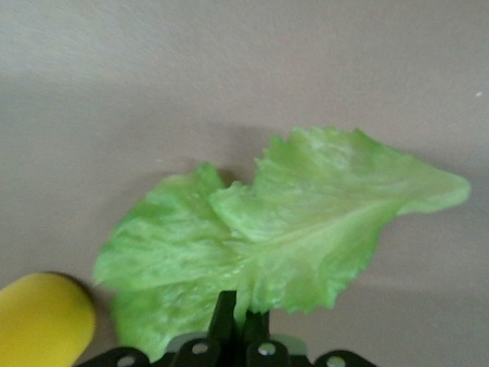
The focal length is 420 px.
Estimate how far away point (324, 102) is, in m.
0.185
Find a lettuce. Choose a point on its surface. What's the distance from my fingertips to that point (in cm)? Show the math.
Where the fingertips would meet: pixel (246, 318), depth ≈ 16.4 cm
Lettuce: pixel (284, 240), depth ≈ 15.4 cm
Forward = object depth - fingertip depth = 15.4 - 16.4 = -1.0 cm
Right of the fingertips ≈ 1.5 cm
Down from the fingertips ≈ -3.2 cm
Total distance = sqrt(forward^2 + right^2 + down^2) = sqrt((-1.0)^2 + 1.5^2 + (-3.2)^2) = 3.7 cm
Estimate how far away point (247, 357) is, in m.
0.112
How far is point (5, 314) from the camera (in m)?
0.167
